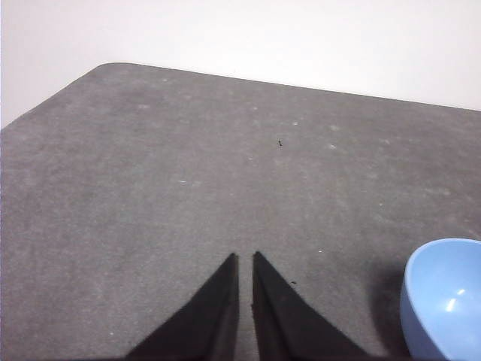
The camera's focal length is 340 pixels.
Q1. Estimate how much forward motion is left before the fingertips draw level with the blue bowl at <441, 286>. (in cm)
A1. 10.9 centimeters

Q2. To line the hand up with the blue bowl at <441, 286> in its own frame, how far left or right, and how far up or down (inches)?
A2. 5.8 inches to the right; 3.7 inches down

